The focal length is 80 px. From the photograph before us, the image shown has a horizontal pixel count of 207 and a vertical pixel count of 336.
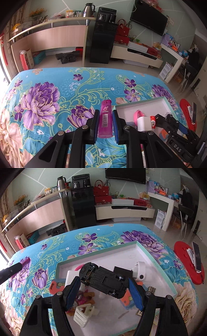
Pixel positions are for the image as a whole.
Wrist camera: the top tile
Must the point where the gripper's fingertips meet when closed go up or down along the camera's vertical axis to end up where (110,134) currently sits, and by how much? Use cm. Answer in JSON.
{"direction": "down", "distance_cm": 2.0}

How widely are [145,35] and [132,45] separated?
599 millimetres

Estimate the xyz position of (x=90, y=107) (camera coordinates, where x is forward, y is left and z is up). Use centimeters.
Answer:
(25.6, 4.9, -5.6)

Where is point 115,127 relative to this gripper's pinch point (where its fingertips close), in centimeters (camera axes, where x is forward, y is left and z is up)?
(-4.9, -1.2, -0.5)

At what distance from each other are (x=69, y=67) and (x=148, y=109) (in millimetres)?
427

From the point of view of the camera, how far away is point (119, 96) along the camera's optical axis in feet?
1.018

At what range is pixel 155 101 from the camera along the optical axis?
31.8cm

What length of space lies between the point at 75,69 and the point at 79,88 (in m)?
0.123

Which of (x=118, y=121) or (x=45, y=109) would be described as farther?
(x=45, y=109)

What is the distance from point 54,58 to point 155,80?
5.124ft

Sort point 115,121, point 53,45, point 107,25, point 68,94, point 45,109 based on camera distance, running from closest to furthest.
point 115,121
point 45,109
point 68,94
point 107,25
point 53,45

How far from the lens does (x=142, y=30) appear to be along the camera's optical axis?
46.84 inches

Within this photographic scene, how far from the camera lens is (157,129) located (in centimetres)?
22.9

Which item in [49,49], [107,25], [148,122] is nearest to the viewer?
[148,122]

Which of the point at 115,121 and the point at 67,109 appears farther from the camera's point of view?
the point at 67,109

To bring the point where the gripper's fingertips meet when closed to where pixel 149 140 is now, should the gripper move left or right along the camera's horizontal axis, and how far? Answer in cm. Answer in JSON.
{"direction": "right", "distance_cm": 4.0}

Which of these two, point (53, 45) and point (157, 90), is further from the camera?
point (53, 45)

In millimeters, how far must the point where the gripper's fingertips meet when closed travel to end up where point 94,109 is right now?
132

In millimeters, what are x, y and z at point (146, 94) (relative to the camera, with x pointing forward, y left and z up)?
(346, -200, -19)

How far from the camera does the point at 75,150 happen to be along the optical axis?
0.144 feet

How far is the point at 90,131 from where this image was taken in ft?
0.236

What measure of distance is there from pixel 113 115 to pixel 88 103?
17.8 centimetres

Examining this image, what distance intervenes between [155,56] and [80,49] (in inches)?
59.41

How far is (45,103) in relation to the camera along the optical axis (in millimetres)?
223

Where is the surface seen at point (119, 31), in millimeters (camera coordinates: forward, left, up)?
(1089, -261, 1035)

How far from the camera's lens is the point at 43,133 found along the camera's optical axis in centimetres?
15.6

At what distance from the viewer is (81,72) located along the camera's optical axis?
35.3 cm
